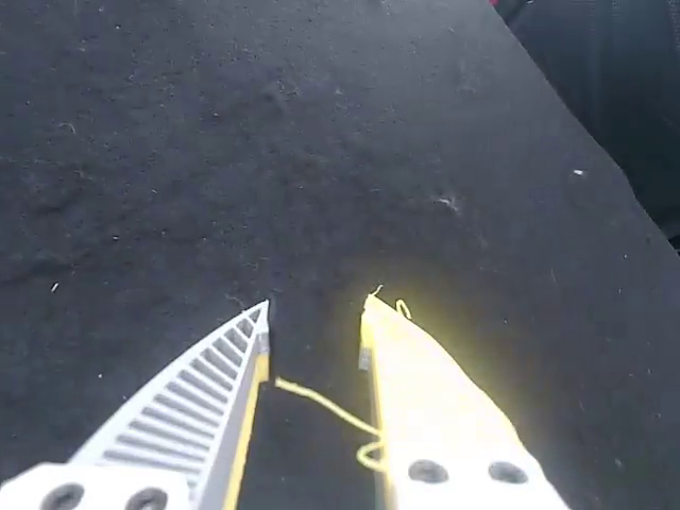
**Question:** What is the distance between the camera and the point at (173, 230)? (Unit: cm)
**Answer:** 18.5 cm

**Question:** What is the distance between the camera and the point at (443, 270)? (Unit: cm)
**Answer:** 24.3 cm

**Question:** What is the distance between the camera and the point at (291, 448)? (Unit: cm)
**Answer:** 17.5 cm

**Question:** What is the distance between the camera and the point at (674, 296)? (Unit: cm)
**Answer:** 33.9 cm

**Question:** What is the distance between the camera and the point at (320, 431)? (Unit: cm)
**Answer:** 18.2 cm

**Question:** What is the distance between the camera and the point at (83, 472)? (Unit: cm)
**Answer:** 7.2 cm

